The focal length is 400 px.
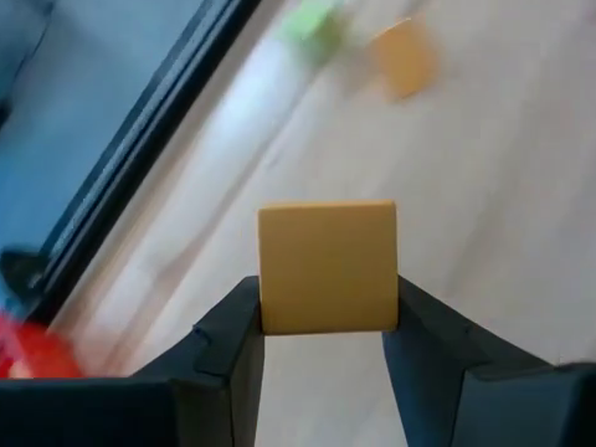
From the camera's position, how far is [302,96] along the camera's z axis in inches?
11.59

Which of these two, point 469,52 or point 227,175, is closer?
point 469,52

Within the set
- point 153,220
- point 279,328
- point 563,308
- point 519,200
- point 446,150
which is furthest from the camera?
point 153,220

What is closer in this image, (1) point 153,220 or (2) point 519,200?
(2) point 519,200

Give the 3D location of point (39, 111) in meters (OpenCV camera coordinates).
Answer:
(-1.114, -0.484, 1.683)

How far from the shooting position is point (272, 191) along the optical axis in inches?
11.03

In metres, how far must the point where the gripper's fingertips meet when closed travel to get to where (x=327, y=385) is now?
0.14

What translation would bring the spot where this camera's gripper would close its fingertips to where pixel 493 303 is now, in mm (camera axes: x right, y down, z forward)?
(92, 20, 96)

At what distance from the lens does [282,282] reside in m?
0.09

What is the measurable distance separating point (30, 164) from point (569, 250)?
196.5cm

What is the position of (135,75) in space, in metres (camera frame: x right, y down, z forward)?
(-0.714, -0.653, 1.745)

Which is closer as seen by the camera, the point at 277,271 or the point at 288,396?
the point at 277,271

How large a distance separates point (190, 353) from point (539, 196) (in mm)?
208

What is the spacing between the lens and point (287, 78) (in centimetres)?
30.6

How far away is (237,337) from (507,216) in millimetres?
190

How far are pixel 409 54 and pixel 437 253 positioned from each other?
0.12 m

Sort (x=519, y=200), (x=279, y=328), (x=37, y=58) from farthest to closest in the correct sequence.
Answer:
(x=37, y=58)
(x=519, y=200)
(x=279, y=328)

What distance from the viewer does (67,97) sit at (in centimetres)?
169.8

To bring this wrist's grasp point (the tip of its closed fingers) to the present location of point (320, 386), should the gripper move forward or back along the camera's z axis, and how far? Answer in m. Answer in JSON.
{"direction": "forward", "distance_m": 0.118}

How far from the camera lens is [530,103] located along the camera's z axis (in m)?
0.23

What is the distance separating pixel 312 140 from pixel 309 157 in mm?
12

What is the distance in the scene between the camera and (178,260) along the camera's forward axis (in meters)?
0.30

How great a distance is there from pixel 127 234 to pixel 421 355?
300mm

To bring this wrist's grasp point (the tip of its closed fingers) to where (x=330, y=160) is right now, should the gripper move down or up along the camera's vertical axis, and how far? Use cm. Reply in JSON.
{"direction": "up", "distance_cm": 6.2}

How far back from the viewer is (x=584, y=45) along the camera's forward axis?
0.23m

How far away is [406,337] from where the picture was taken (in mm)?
82

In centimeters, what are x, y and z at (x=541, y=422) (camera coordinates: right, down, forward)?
(2.8, 2.3, 4.6)
